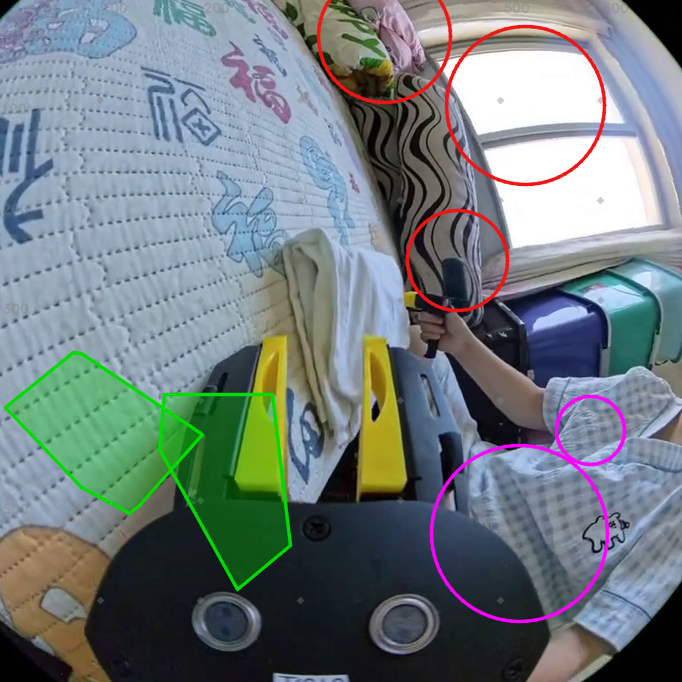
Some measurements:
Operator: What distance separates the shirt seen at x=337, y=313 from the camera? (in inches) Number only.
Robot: 7.2
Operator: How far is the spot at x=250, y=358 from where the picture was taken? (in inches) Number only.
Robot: 4.0
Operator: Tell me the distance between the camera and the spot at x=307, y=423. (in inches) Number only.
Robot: 6.8
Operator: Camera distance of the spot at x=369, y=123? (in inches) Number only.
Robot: 29.9
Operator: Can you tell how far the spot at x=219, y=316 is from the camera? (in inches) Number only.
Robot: 4.7
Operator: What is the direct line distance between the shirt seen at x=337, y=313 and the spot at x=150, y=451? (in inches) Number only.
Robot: 5.7
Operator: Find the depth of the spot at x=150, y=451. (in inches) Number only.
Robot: 2.9
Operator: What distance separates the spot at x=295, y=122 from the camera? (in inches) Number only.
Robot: 9.1
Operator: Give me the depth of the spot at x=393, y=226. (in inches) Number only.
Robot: 32.7
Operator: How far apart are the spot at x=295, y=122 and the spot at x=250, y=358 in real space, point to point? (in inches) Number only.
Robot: 11.9
